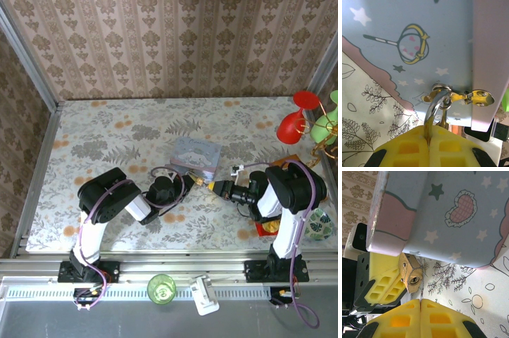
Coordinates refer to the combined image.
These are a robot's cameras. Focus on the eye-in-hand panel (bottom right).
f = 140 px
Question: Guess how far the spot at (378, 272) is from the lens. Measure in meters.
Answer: 0.124

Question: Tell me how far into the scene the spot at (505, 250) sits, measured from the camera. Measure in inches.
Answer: 3.2

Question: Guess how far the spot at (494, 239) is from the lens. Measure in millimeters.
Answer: 81

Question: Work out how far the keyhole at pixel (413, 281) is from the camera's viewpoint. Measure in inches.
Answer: 4.5

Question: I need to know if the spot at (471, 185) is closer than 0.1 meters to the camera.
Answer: yes

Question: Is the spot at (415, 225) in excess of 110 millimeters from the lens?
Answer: no

